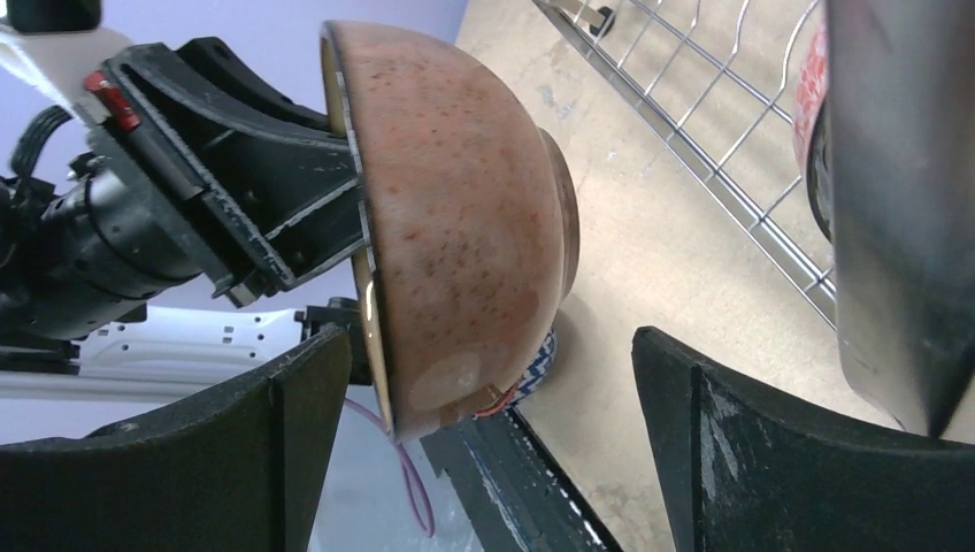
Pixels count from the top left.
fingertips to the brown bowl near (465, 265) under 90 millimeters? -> yep
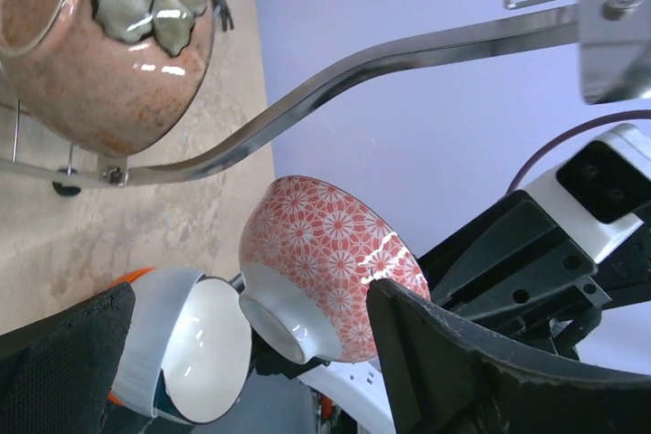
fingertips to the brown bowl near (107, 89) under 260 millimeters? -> yep
